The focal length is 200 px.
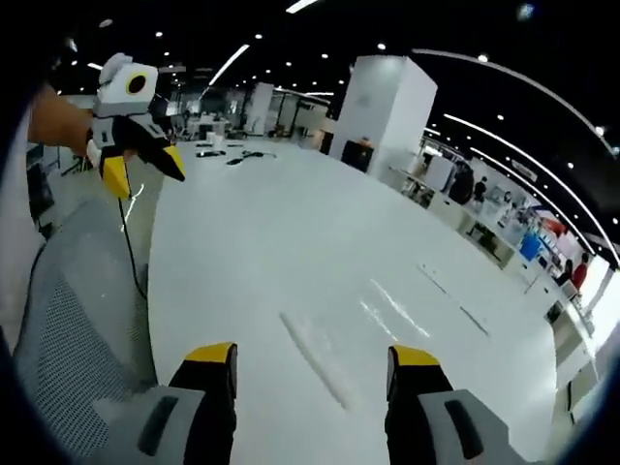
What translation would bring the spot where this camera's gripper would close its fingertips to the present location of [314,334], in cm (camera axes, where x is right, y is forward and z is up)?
(-0.6, 14.3, -6.4)

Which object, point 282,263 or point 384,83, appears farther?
point 384,83

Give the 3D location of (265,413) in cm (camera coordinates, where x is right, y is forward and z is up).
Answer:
(-4.9, 16.7, -17.8)

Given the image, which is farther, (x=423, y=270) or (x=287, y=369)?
(x=423, y=270)

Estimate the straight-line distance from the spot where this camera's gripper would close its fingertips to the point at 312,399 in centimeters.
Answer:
13.6

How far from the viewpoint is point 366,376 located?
0.23 m

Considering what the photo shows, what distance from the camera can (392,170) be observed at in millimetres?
2859

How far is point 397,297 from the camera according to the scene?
1.215 ft

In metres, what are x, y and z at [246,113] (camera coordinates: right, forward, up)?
(-2.018, 5.193, 4.297)

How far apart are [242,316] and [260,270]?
0.10 m

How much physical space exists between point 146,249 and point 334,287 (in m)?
0.39

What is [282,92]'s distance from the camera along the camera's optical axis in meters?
5.12

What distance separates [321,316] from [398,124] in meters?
3.10

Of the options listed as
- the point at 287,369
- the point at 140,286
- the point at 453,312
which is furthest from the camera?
the point at 453,312

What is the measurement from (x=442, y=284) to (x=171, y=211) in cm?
71.5

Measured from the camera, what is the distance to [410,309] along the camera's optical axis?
1.150ft

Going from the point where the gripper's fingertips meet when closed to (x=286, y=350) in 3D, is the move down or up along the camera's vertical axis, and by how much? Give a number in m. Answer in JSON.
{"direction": "down", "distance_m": 0.075}

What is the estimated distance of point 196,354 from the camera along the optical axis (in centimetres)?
8.0

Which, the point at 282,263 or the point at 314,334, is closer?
the point at 314,334

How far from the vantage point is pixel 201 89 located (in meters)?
4.08

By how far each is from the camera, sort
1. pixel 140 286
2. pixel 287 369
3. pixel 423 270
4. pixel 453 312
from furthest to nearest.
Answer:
pixel 423 270 → pixel 453 312 → pixel 140 286 → pixel 287 369

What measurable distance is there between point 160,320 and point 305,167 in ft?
3.28

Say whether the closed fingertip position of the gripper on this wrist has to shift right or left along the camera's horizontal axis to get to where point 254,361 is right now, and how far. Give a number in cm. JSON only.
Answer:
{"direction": "left", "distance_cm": 8.0}

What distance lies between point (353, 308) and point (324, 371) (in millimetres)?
126

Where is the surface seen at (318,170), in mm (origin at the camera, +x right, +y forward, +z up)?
(41, 1027, 417)

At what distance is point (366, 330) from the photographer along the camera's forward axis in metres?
0.29

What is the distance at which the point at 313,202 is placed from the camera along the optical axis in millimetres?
644
